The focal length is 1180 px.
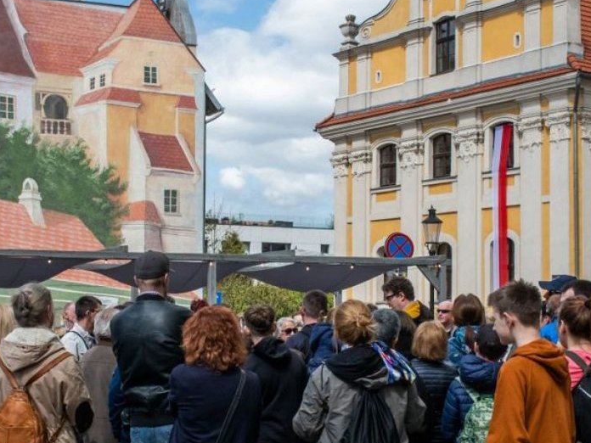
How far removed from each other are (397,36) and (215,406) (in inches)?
1412

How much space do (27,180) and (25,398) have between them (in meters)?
32.9

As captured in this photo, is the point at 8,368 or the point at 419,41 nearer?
the point at 8,368

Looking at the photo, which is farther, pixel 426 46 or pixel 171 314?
pixel 426 46

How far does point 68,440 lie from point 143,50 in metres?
36.3

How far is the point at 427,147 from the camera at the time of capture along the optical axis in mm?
39724

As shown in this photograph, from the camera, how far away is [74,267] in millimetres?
17309

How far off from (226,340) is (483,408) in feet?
5.64

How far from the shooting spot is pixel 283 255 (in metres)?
18.8

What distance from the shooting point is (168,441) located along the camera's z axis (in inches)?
243

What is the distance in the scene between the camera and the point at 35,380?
19.6 feet

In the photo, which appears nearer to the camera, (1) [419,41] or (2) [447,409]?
(2) [447,409]

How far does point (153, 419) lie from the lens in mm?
6565

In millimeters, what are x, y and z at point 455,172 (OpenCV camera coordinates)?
(5150, -1566, 38776)

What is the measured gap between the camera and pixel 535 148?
3643cm

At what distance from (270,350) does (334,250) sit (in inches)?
1313

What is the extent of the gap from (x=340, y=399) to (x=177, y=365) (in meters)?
0.99

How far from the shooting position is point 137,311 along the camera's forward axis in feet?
21.6

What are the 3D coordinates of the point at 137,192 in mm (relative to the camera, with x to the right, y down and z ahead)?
(-5385, -992, 39944)

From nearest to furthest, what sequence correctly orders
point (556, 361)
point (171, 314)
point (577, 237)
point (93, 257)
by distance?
point (556, 361) < point (171, 314) < point (93, 257) < point (577, 237)

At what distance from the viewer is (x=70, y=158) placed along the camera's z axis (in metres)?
39.1

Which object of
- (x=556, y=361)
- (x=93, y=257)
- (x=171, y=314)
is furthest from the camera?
(x=93, y=257)

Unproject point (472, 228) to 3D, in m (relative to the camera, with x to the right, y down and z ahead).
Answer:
(5.58, 0.24, 37.90)
